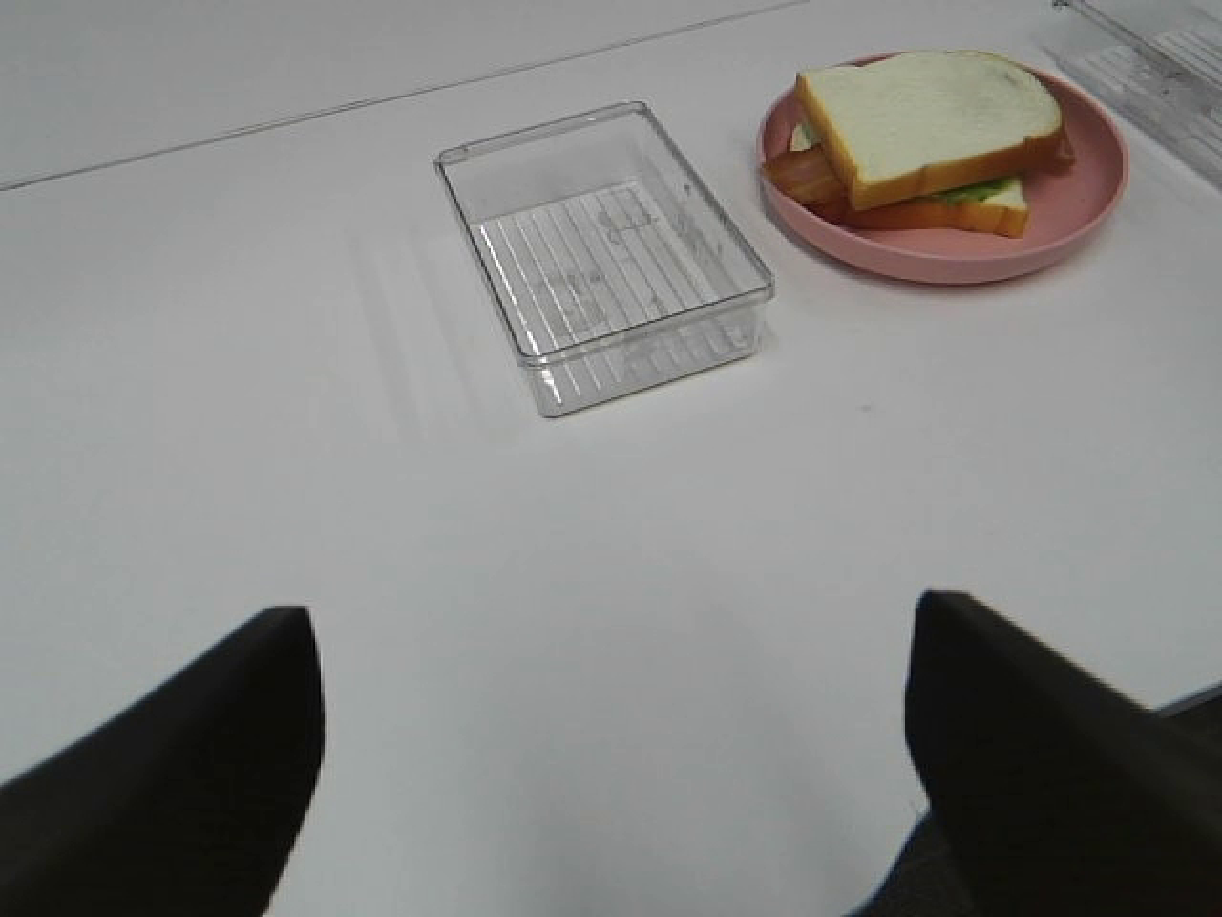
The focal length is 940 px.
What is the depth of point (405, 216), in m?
0.59
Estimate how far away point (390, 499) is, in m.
0.45
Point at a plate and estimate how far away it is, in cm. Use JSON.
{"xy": [1075, 201], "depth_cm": 54.7}
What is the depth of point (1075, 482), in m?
0.43
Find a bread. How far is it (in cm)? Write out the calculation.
Location: (919, 123)
Endpoints: (823, 143), (1046, 91)
Size in the image = sqrt((1046 - 823)^2 + (143 - 91)^2) = 229 px
Real size: about 13.1 cm
Distance from the camera = focal length * real size / size in the image = 940 * 13.1 / 229 = 53.8 cm
